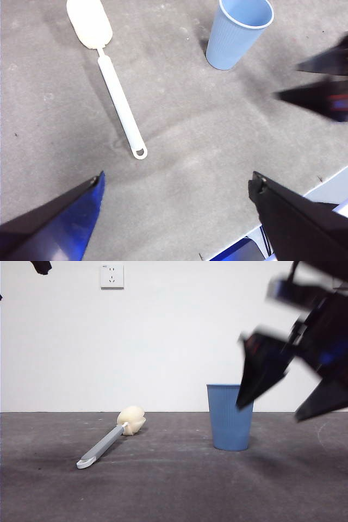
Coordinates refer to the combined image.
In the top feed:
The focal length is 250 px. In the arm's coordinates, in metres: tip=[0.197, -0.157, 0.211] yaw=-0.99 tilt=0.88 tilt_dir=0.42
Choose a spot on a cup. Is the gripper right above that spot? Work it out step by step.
Cup: pixel (239, 33)
Spot straight below the gripper: (148, 236)
Error right in the image ≈ 0.104 m
Error up in the image ≈ 0.248 m
Image right, in the arm's axes = (cos(yaw), sin(yaw)) = (cos(-0.99), sin(-0.99)) = (0.549, -0.836)
Image up, in the arm's axes = (-sin(yaw), cos(yaw)) = (0.836, 0.549)
Move = error right × image right + error up × image up = 0.104 × (0.549, -0.836) + 0.248 × (0.836, 0.549) = (0.264, 0.049) m
New position = tip + move = (0.197, -0.157) + (0.264, 0.049) = (0.461, -0.108) m
Distance to move = √(0.264² + 0.049²) = 0.269 m
Lined up (within 0.02 m)? 0.269 ≥ 0.02, so no
